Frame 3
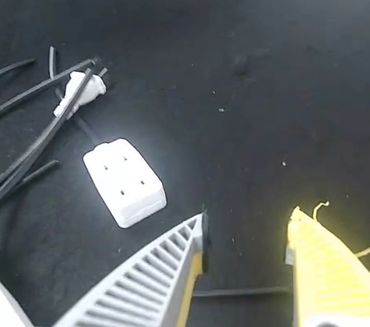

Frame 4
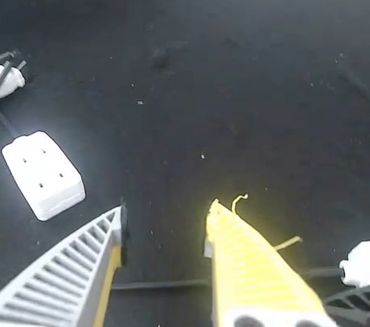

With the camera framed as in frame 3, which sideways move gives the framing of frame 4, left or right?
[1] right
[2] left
1
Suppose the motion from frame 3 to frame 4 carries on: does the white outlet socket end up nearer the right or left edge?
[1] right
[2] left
2
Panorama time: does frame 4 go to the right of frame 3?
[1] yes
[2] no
1
